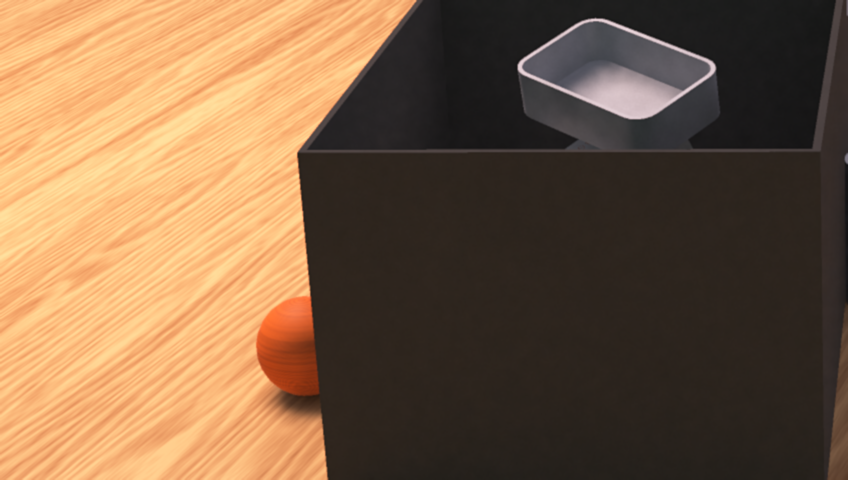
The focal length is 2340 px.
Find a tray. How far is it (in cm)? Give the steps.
Position in the image: (619, 88)
Edge pixels: (528, 55), (708, 124)
Span in pixels = √((708 - 528)² + (124 - 55)²) = 193 px
Actual span ≈ 13.4 cm
Distance = focal length · actual span / span in pixels = 2340 · 13.4 / 193 = 162.5 cm
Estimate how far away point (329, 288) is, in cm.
138.5
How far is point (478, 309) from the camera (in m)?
1.370
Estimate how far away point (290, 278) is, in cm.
178.1
